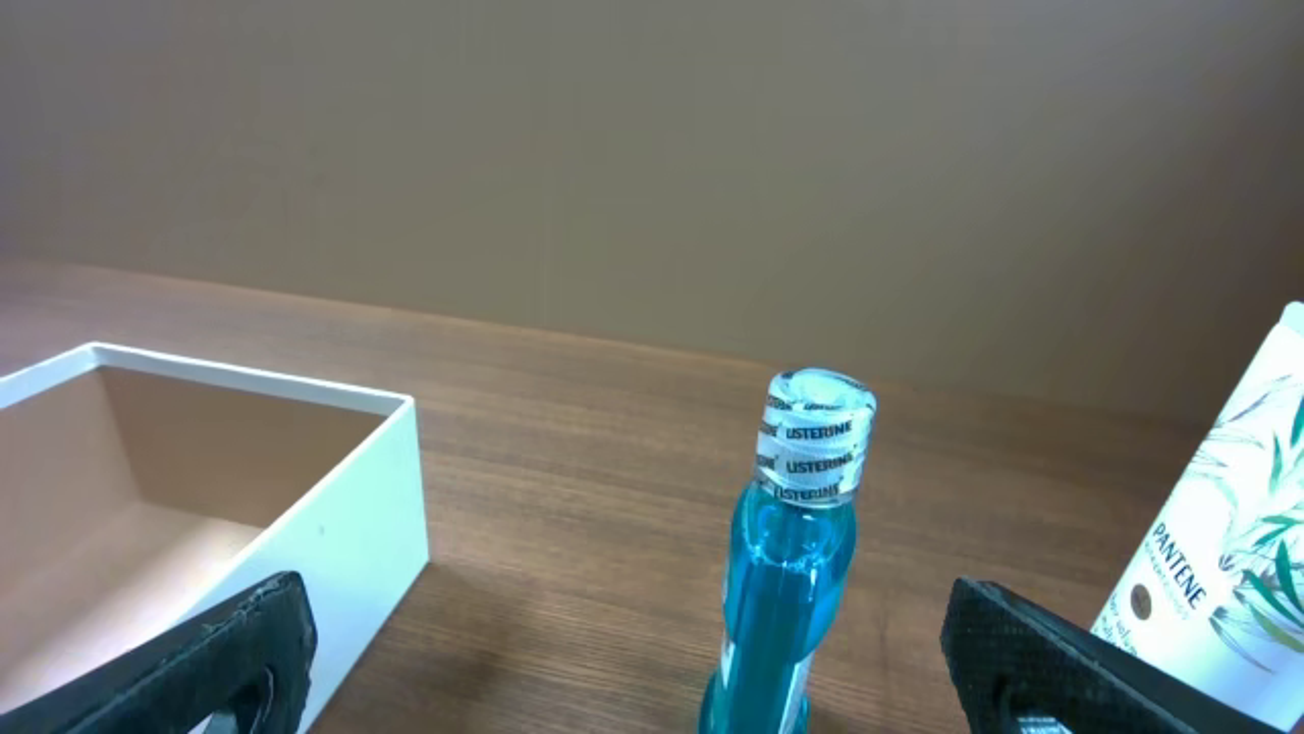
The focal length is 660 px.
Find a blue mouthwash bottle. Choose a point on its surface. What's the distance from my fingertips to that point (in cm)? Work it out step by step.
Where the fingertips would meet: pixel (644, 608), depth ≈ 9.5 cm
Blue mouthwash bottle: pixel (793, 561), depth ≈ 18.7 cm
Forward = object depth − fingertip depth = 18.7 − 9.5 = 9.2 cm
Right of the fingertips ≈ 4.2 cm
Down from the fingertips ≈ 2.1 cm
Straight-line distance = √(forward² + right² + down²) = √(9.2² + 4.2² + 2.1²) = 10.3 cm
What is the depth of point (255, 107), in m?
0.61
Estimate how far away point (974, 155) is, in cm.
51.8
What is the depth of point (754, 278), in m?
0.59
